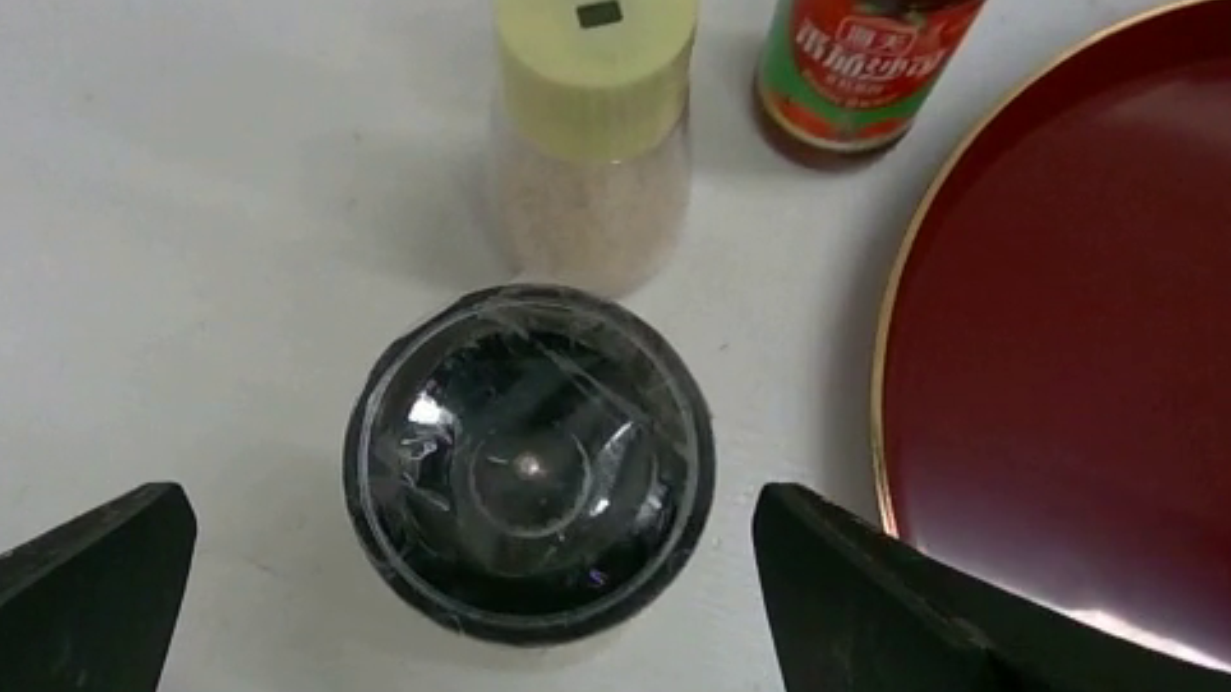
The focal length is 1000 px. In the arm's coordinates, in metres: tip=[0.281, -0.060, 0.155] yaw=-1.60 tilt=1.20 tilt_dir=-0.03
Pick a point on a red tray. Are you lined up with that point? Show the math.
Red tray: at (1107, 381)
Spot straight below the gripper: (471, 526)
Offset right in the picture ≈ 0.183 m
Offset up in the picture ≈ 0.065 m
Picture right, in the arm's axes = (cos(yaw), sin(yaw)) = (cos(-1.60), sin(-1.60)) = (-0.029, -1.000)
Picture up, in the arm's axes = (-sin(yaw), cos(yaw)) = (1.000, -0.029)
Move = offset right × picture right + offset up × picture up = 0.183 × (-0.029, -1.000) + 0.065 × (1.000, -0.029) = (0.060, -0.185) m
New position = tip + move = (0.281, -0.060) + (0.060, -0.185) = (0.341, -0.245) m
Length of the move = √(0.060² + (-0.185)²) = 0.194 m
Lined up (within 0.02 m)? 0.194 ≥ 0.02, so no
